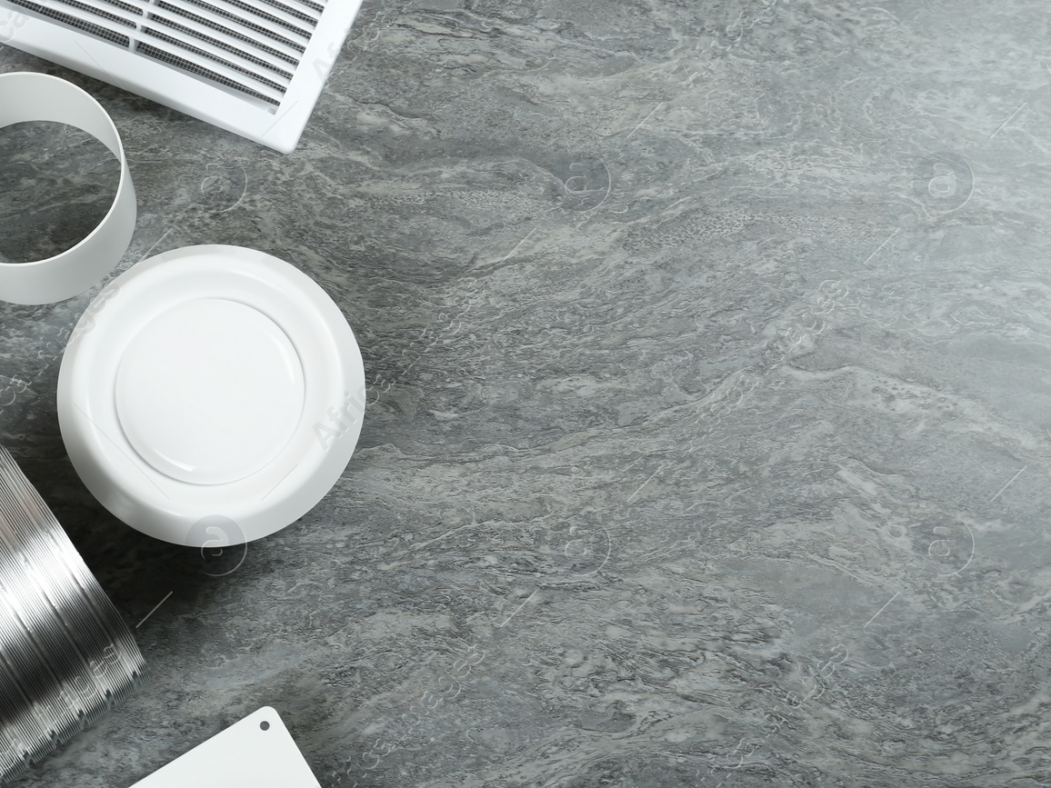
Longest side of the grille slat located at (223, 45) — how long?
Options: 1.6 cm | 3.4 cm | 15.8 cm | 7.3 cm
7.3 cm
